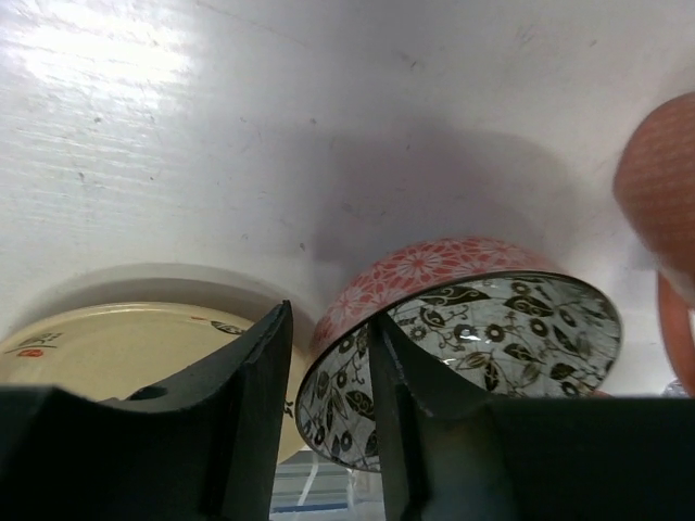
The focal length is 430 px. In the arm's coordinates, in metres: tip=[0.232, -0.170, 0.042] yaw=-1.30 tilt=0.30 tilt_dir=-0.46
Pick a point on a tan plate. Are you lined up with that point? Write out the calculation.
Tan plate: pixel (102, 352)
Where the gripper would land: (316, 258)
Offset right in the picture ≈ -0.095 m
Offset up in the picture ≈ -0.036 m
Picture right, in the arm's axes = (cos(yaw), sin(yaw)) = (cos(-1.30), sin(-1.30)) = (0.267, -0.964)
Picture up, in the arm's axes = (-sin(yaw), cos(yaw)) = (0.964, 0.267)
Move = offset right * picture right + offset up * picture up = -0.095 * (0.267, -0.964) + (-0.036) * (0.964, 0.267) = (-0.060, 0.082) m
Target = tip + move = (0.232, -0.170) + (-0.060, 0.082) = (0.172, -0.088) m
Distance to move = sqrt((-0.060)^2 + 0.082^2) = 0.102 m
Lined up (within 0.02 m)? 0.102 >= 0.02, so no
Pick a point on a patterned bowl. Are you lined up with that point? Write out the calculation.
Patterned bowl: pixel (529, 331)
Where the gripper would land: (316, 258)
Offset right in the picture ≈ 0.087 m
Offset up in the picture ≈ -0.029 m
Picture right, in the arm's axes = (cos(yaw), sin(yaw)) = (cos(-1.30), sin(-1.30)) = (0.267, -0.964)
Picture up, in the arm's axes = (-sin(yaw), cos(yaw)) = (0.964, 0.267)
Move = offset right * picture right + offset up * picture up = 0.087 * (0.267, -0.964) + (-0.029) * (0.964, 0.267) = (-0.005, -0.092) m
Target = tip + move = (0.232, -0.170) + (-0.005, -0.092) = (0.227, -0.262) m
Distance to move = sqrt((-0.005)^2 + (-0.092)^2) = 0.092 m
Lined up (within 0.02 m)? 0.092 >= 0.02, so no
